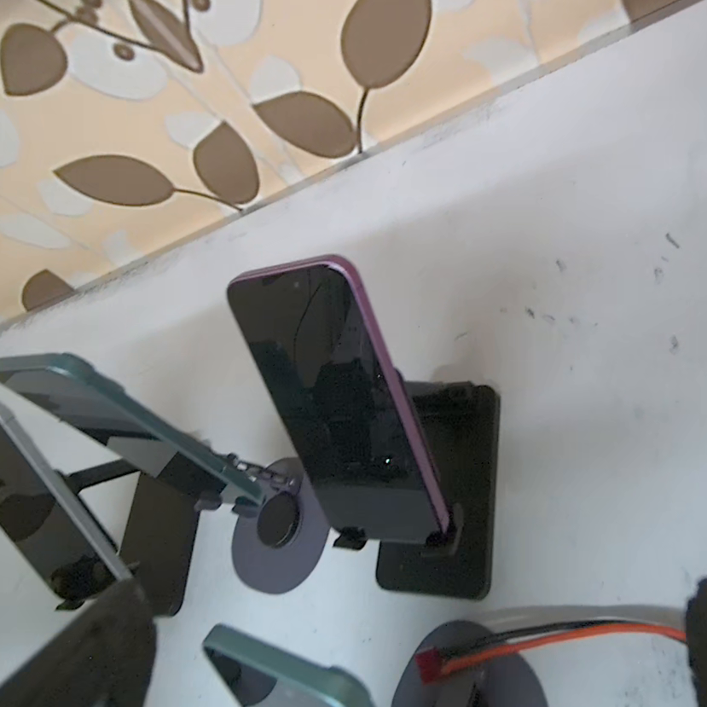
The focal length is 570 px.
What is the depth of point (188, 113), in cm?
55.4
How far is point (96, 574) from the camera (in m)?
0.37
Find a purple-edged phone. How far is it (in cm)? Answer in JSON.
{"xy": [299, 307], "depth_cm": 25.0}
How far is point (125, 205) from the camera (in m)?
0.64
